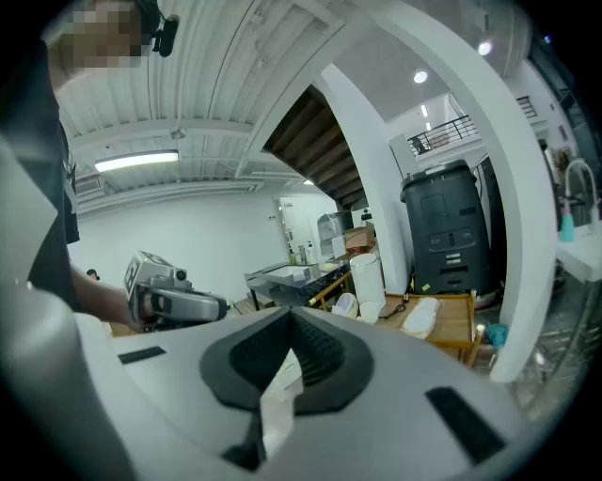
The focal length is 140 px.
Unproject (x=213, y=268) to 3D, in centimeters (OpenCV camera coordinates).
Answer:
(-171.0, 60.3, 275.2)

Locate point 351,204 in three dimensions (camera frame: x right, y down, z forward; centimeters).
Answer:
(129.4, -80.3, 304.1)

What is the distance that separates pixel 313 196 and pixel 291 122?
2.88 metres

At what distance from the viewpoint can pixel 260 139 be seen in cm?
182.5

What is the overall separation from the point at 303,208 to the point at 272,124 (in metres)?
2.73

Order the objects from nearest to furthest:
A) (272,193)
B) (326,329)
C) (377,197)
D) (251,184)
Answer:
1. (326,329)
2. (377,197)
3. (251,184)
4. (272,193)

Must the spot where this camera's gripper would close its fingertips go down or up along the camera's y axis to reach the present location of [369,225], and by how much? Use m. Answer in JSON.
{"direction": "up", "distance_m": 0.211}

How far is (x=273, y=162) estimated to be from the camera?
8.330ft

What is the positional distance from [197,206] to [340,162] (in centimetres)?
304.3

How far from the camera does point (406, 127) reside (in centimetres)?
286.1

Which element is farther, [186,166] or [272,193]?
[272,193]

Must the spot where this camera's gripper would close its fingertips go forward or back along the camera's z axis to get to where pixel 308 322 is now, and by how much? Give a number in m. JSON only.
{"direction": "back", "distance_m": 0.018}

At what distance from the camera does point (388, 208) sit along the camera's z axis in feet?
3.32

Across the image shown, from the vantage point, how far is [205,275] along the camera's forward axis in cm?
264.2

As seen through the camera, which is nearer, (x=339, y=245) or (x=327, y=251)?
(x=339, y=245)

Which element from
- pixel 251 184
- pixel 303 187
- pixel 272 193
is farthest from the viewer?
pixel 303 187

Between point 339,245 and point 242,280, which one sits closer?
point 339,245

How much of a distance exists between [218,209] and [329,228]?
2.44 metres

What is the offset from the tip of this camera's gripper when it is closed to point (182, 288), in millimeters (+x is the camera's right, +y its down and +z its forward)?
(-176, 28, 87)

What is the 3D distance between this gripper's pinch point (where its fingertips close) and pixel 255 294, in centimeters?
151.6

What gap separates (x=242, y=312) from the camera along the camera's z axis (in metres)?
2.38

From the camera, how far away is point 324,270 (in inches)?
34.69

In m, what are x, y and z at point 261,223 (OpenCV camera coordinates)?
(-0.801, -0.416, 3.495)

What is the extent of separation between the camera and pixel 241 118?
5.163ft

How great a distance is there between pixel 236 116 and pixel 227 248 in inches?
97.85

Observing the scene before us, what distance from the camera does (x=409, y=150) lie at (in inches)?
59.23

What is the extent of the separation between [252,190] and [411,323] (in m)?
3.75
